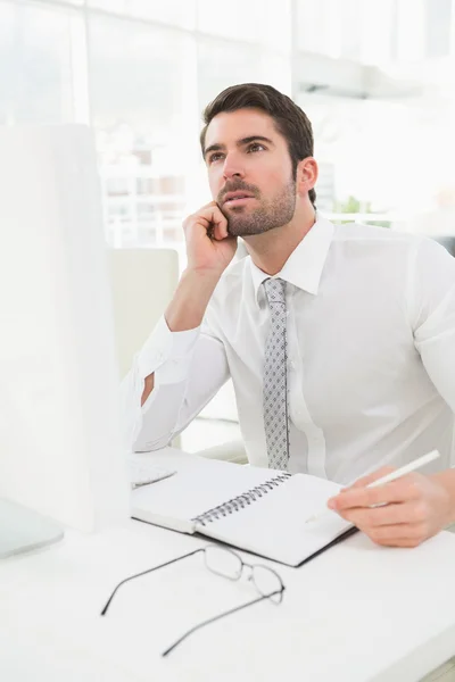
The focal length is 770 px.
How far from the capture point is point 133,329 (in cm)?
187

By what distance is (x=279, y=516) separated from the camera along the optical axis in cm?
93

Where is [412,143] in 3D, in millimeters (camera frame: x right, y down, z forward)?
(1842, -1967, 7699)

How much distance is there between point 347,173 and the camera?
770 cm

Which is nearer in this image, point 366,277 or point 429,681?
point 429,681

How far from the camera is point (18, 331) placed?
663mm

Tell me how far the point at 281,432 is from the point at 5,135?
3.30 ft

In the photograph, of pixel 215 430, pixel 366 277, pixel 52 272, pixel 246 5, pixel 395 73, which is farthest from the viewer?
pixel 395 73

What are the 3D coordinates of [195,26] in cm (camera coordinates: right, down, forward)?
(-25, -247, 606)

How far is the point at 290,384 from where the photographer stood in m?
1.52

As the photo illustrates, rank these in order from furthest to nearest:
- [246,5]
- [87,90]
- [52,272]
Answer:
1. [246,5]
2. [87,90]
3. [52,272]

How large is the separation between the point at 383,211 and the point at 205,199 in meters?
2.20

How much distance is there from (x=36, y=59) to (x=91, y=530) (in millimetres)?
4884

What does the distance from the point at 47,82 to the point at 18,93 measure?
256 mm

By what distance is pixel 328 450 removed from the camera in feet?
5.11

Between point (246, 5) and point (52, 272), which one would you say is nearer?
point (52, 272)

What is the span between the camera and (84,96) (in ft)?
17.4

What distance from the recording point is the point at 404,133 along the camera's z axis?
7738 millimetres

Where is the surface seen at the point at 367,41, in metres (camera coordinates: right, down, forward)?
(1.39, -2.97, 7.65)

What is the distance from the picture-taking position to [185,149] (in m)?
6.23

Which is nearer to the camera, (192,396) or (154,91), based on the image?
(192,396)

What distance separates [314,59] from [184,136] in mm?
1783

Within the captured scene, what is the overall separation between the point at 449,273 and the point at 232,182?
0.48 metres
